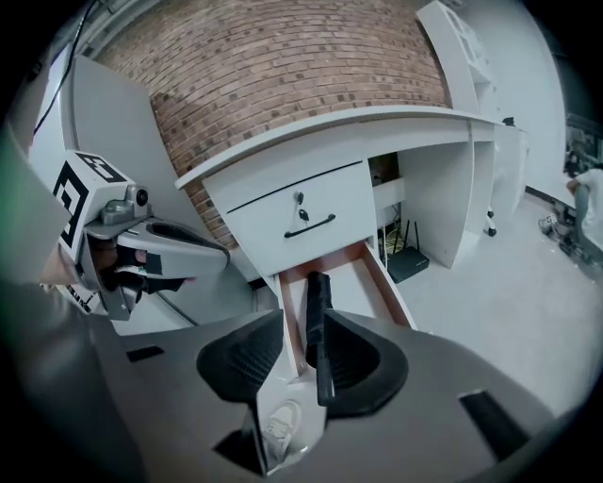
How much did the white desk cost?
Can't tell from the photo.
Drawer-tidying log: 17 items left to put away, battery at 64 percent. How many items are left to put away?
17 items
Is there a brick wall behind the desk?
Yes, there is a brick wall behind the desk.
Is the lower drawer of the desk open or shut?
The lower drawer is open.
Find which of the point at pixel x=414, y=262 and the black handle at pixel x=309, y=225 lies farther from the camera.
The point at pixel x=414, y=262
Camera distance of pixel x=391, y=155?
About 71.4 centimetres
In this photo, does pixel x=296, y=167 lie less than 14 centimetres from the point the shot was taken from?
No
